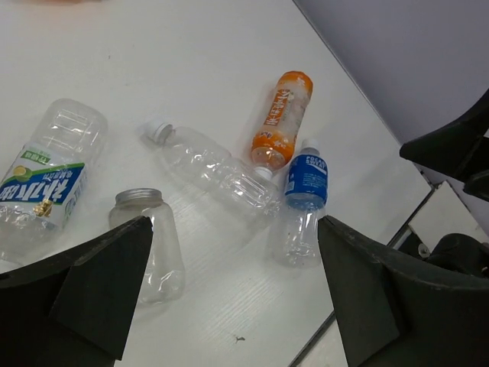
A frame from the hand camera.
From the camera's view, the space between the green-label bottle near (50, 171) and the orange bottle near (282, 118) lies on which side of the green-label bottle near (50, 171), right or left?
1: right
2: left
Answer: 1: right
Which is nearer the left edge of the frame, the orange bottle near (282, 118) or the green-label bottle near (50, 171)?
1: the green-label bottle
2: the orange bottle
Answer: 1: the green-label bottle
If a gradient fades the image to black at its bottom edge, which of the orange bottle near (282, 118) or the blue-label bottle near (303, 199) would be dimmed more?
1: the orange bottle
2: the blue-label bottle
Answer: 2: the blue-label bottle
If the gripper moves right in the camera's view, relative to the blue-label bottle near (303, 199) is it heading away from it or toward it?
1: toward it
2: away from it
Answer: 1: toward it
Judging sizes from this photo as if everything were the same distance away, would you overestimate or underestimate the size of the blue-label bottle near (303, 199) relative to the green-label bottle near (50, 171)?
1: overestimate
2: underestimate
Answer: 2: underestimate
